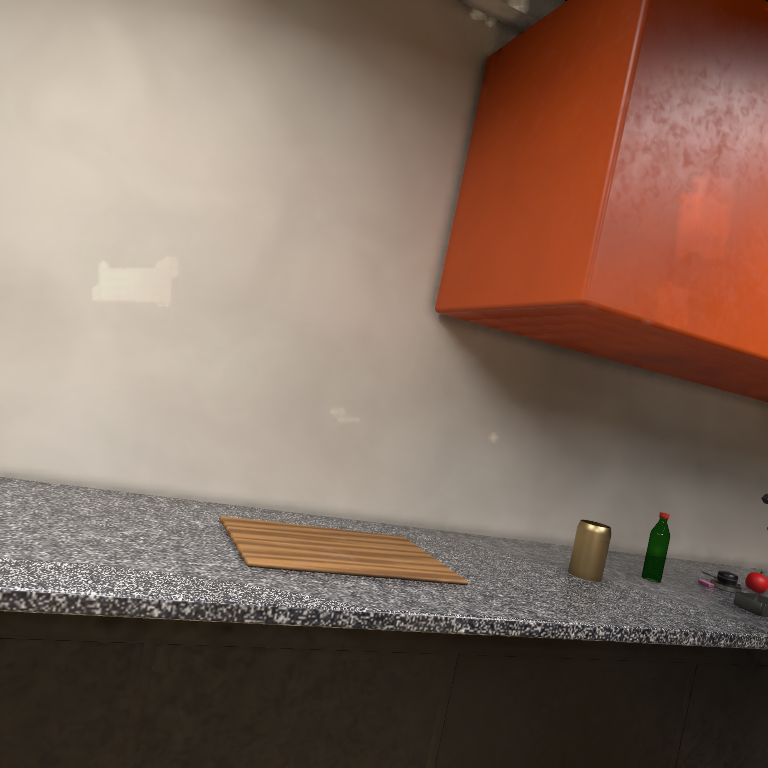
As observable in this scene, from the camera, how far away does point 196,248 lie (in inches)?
72.53

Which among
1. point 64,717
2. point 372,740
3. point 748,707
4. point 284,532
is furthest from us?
point 748,707

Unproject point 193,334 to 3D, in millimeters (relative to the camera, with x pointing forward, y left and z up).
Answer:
(1857, 537, 139)

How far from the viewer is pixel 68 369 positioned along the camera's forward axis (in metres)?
1.741

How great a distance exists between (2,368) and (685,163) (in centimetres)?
175.1

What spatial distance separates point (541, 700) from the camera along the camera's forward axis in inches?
61.92

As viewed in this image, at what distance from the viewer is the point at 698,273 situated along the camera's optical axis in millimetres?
1584

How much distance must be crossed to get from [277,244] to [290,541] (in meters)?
0.857

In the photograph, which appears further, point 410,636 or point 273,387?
point 273,387

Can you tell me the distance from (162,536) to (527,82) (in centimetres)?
154.5

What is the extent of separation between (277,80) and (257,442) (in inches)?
41.28

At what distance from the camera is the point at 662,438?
256.7 centimetres

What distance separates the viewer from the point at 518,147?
1.838 metres

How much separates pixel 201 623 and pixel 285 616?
0.168m

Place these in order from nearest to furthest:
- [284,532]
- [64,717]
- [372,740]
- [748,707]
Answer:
[64,717] < [372,740] < [284,532] < [748,707]

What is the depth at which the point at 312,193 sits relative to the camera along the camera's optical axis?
195.8cm

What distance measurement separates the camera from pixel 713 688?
5.902 ft

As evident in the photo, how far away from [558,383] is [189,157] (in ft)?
4.667

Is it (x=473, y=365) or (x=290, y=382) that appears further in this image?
(x=473, y=365)

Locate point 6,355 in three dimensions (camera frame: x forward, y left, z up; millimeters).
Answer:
(1683, 964, 73)

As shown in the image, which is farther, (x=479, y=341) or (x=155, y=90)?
(x=479, y=341)

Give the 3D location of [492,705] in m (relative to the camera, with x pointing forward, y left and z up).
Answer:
(1.519, -0.250, -0.741)

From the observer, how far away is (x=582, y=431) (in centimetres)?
241.4
